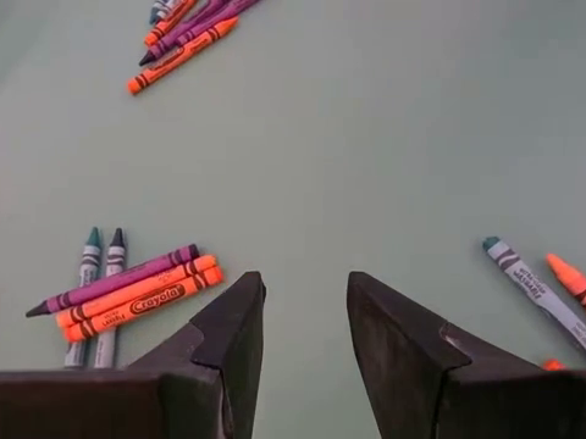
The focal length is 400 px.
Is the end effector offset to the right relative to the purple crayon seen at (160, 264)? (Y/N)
Y
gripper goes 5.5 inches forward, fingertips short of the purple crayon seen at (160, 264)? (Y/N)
N
